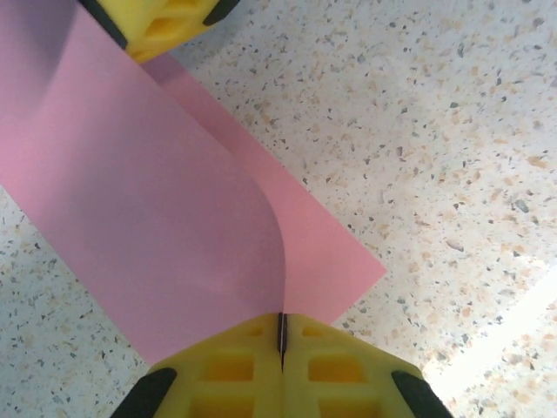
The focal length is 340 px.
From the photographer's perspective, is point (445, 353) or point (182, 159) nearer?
point (445, 353)

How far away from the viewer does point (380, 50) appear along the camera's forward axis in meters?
0.13

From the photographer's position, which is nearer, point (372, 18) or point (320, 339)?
point (320, 339)

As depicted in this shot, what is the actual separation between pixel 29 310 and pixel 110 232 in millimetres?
56

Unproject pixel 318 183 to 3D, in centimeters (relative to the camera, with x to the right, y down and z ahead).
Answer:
(1.6, -1.0, 13.4)

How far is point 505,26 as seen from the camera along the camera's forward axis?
4.93 inches

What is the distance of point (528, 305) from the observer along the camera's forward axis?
117 mm

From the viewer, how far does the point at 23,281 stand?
0.16 meters

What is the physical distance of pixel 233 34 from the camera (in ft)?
0.48

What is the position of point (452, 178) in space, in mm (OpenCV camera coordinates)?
(65, -11, 125)

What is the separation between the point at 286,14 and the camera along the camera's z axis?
5.61 inches

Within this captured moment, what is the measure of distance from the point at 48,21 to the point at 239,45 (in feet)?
0.29

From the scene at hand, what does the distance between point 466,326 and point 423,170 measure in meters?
0.06

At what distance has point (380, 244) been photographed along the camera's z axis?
0.13m

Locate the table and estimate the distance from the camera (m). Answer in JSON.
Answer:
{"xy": [96, 340], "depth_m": 0.148}

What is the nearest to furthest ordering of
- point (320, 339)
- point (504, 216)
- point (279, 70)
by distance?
point (320, 339) < point (504, 216) < point (279, 70)

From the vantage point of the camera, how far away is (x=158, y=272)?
143 mm

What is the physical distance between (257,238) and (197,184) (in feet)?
0.11
